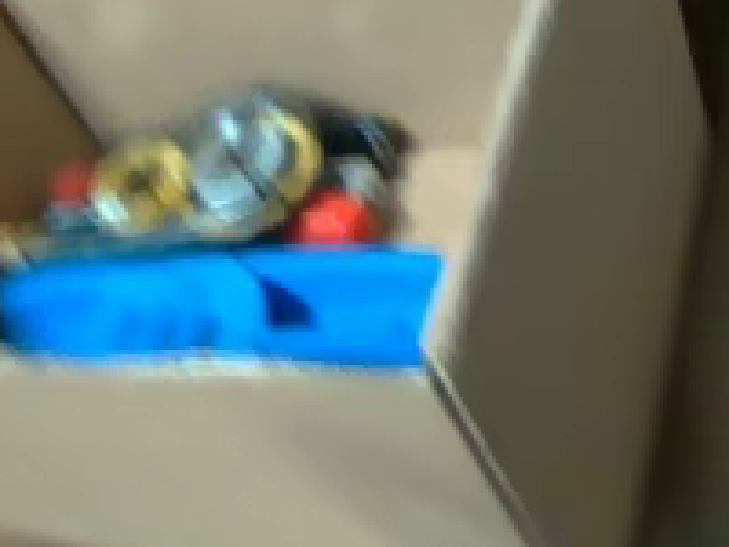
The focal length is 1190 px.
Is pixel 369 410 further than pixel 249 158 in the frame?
No

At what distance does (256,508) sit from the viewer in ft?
0.707

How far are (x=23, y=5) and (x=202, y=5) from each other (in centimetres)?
5.8

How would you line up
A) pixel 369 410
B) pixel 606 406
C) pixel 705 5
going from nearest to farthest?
pixel 369 410 → pixel 606 406 → pixel 705 5

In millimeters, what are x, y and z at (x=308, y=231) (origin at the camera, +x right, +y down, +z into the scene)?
(-15, -10, 291)

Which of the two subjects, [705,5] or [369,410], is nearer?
[369,410]

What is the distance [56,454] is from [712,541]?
0.125 metres

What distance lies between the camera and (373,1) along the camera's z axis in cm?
28.5

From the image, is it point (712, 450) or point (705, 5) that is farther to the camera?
point (705, 5)

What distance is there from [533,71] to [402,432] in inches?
2.28

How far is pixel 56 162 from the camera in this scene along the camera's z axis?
348 mm

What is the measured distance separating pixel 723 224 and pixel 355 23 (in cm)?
9.8

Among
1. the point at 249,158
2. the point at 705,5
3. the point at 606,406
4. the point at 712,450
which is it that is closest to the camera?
the point at 606,406

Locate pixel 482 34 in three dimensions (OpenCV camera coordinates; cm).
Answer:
(2.7, -5.7, 28.4)

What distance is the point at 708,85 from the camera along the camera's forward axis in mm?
306

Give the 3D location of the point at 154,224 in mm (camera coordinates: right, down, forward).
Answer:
(-54, -13, 297)

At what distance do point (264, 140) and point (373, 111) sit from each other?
1.36 inches

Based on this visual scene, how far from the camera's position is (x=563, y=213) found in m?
0.195

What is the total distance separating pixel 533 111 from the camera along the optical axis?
0.182m

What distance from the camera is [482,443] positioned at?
0.167 metres

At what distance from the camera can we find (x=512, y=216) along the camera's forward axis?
0.174 meters

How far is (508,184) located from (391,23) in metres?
0.127

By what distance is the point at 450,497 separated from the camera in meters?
0.183
